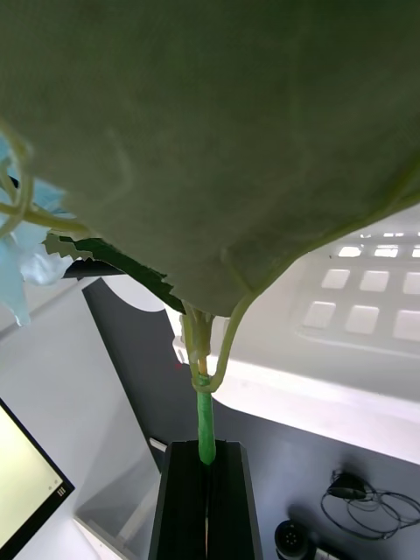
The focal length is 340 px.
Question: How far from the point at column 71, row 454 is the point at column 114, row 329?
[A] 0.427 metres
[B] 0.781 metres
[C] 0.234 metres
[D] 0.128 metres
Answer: B

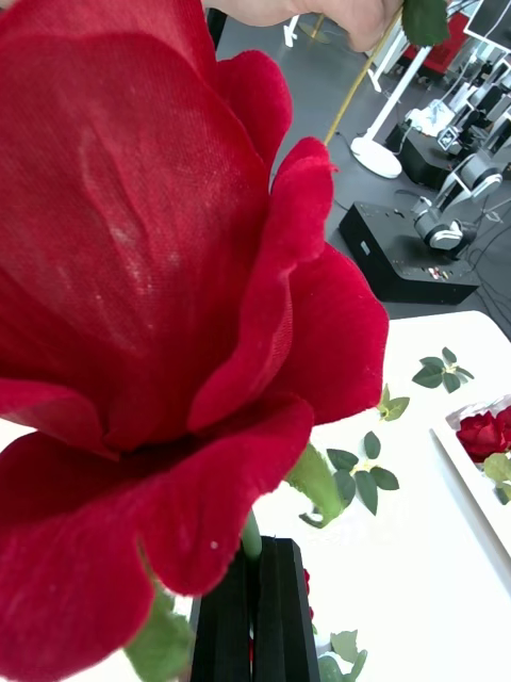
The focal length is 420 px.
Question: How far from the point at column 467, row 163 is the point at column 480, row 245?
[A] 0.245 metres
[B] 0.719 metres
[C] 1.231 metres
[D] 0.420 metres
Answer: C

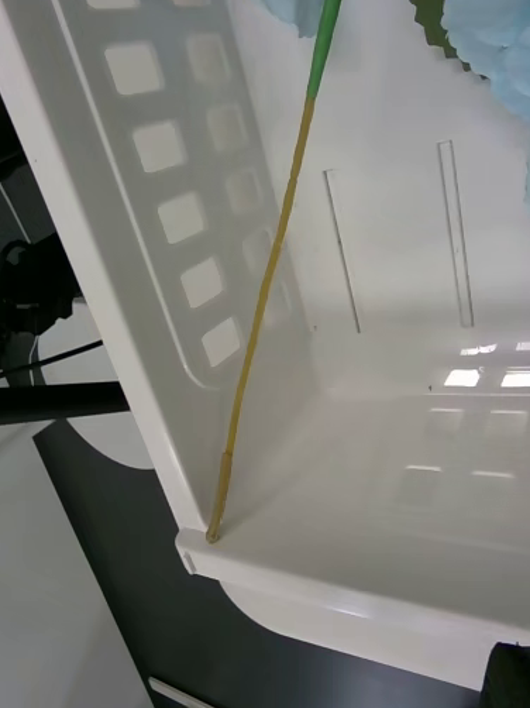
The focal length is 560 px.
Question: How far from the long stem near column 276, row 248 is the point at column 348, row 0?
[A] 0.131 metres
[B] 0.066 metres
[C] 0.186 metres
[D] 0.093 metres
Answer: D

